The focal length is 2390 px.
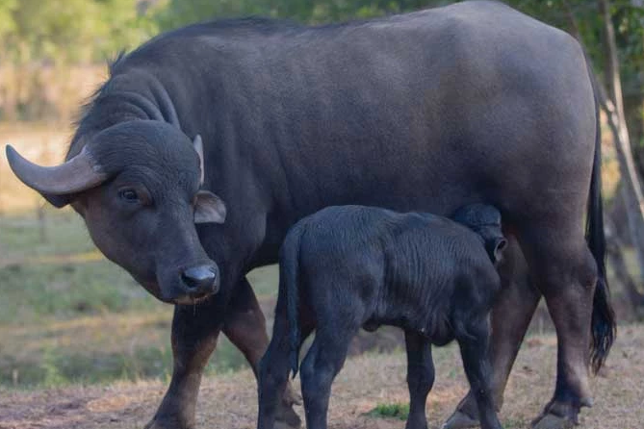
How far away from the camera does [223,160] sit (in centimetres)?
1263

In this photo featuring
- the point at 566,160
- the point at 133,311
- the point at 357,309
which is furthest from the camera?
the point at 133,311

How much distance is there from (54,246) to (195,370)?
2328 centimetres

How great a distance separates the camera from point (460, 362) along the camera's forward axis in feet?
56.3

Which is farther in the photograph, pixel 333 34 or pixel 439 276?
pixel 333 34

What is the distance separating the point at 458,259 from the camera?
38.0 ft

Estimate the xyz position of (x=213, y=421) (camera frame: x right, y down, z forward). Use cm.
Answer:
(-65, 124, 1430)

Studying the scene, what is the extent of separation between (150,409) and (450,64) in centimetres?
334

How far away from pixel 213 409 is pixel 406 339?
128 inches

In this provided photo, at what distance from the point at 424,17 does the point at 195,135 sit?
172 cm

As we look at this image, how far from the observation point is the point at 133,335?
24699 millimetres

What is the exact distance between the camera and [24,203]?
152 ft

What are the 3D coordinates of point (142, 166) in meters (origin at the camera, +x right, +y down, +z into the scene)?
(-0.86, -0.23, 11.45)

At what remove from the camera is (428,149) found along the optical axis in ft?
42.5

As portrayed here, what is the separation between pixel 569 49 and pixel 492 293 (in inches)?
82.0

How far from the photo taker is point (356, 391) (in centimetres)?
1565

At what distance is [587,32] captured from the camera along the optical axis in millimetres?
23483

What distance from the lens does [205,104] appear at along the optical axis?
1285cm

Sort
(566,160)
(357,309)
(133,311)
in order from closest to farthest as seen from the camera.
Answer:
1. (357,309)
2. (566,160)
3. (133,311)

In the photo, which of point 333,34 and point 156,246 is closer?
point 156,246

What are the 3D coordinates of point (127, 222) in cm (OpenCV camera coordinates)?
(-95, 4, 1166)

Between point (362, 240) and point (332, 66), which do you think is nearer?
point (362, 240)

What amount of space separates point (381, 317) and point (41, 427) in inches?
137
